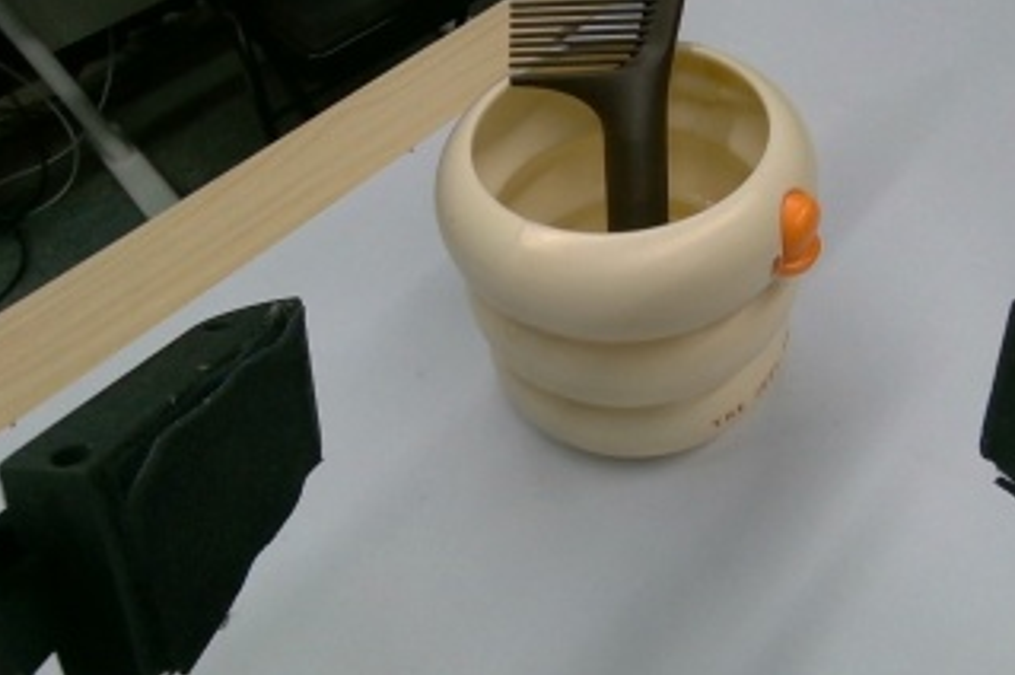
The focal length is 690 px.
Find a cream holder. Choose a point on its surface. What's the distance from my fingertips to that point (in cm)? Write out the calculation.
Where the fingertips would meet: at (663, 334), depth ≈ 11.2 cm
Cream holder: at (631, 319), depth ≈ 16.7 cm
Ahead = object depth − fingertip depth = 16.7 − 11.2 = 5.5 cm
Right of the fingertips ≈ -0.3 cm
Down from the fingertips ≈ -0.2 cm
Distance = √(ahead² + right² + down²) = √(5.5² + (-0.3)² + (-0.2)²) = 5.5 cm
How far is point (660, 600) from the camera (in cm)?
20.3
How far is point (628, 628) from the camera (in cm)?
19.9
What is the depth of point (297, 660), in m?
0.202
